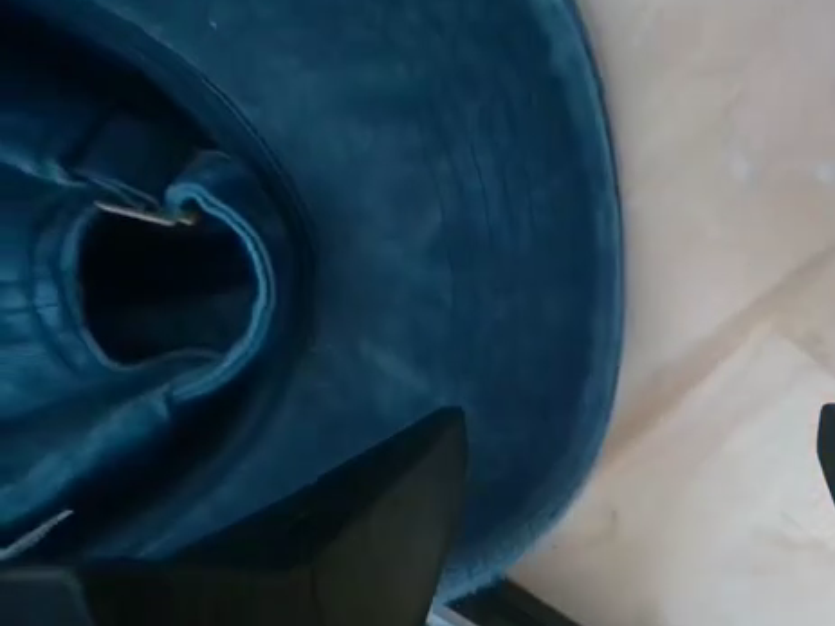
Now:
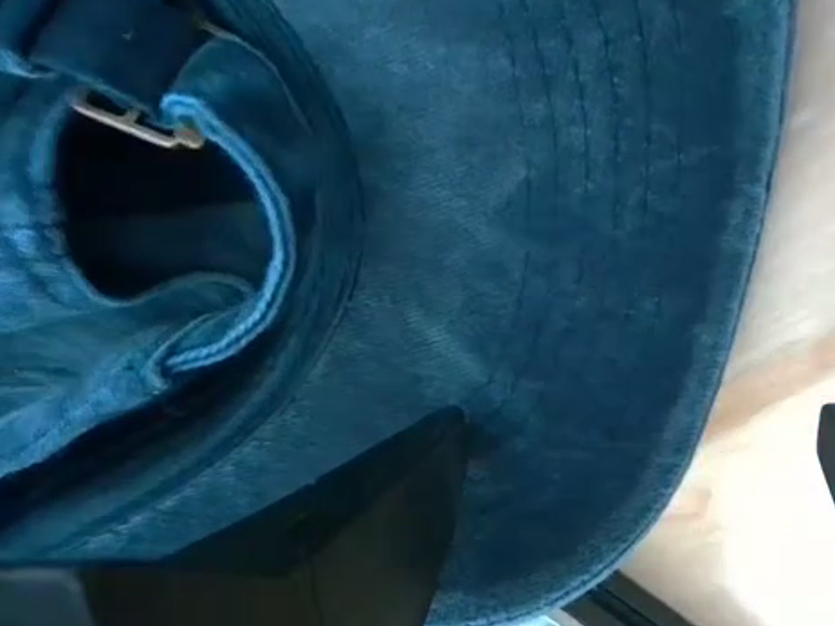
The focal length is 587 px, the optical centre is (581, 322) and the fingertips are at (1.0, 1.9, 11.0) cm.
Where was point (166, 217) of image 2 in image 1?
[153, 305]
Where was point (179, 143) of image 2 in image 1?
[178, 222]
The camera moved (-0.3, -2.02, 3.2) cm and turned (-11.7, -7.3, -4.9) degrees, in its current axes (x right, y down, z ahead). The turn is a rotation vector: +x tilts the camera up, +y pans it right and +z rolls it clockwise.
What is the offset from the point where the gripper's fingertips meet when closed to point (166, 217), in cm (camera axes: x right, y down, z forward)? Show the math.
Match in image 1: (153, 305)
Lens distortion: small
Corrected for the turn = (153, 305) rotated by (11.7, 7.3, 4.9) degrees = (255, 157)
Disparity in x = 255 - 166 = 89 px
Pixels from centre = 255 - 581 = -326 px
Depth = (focal length · move right - pixels from centre · move ahead) / disparity = (587 · (-0.3) - (-326) · 3.2) / 89 = (-176.1 - (-1043.2)) / 89 = 867.1 / 89 = 9.7 cm
Right of the camera = (x - centre x) · depth / focal length = (166 - 581) · 9.7 / 587 = -6.9 cm
Down from the camera = (y - centre y) · depth / focal length = (217 - 322) · 9.7 / 587 = -1.7 cm
Offset = (right, down, depth) - fingertips = (-6.9, -1.7, 9.7) - (1.0, 1.9, 11.0) = (-7.9, -3.6, -1.3) cm
Would the fingertips close on that exact spot? no
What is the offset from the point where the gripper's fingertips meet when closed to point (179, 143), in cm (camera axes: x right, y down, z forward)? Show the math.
Match in image 1: (178, 222)
Lens distortion: small
Corrected for the turn = (178, 222) rotated by (11.7, 7.3, 4.9) degrees = (274, 74)
Disparity in x = 274 - 179 = 95 px
Pixels from centre = 274 - 581 = -307 px
Depth = (focal length · move right - pixels from centre · move ahead) / disparity = (587 · (-0.3) - (-307) · 3.2) / 95 = (-176.1 - (-982.4)) / 95 = 806.3 / 95 = 8.5 cm
Right of the camera = (x - centre x) · depth / focal length = (179 - 581) · 8.5 / 587 = -5.8 cm
Down from the camera = (y - centre y) · depth / focal length = (143 - 322) · 8.5 / 587 = -2.6 cm
Offset = (right, down, depth) - fingertips = (-5.8, -2.6, 8.5) - (1.0, 1.9, 11.0) = (-6.8, -4.5, -2.5) cm
Would the fingertips close on that exact spot? no
